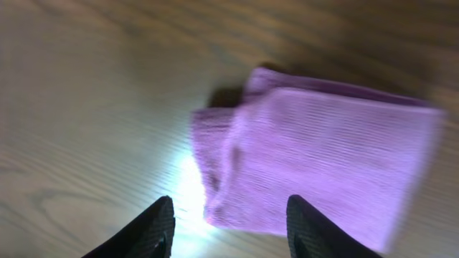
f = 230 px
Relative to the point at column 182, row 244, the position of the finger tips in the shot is higher.
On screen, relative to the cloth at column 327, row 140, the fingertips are lower.
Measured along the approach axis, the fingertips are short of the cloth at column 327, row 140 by 8 centimeters.
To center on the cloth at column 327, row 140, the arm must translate right.
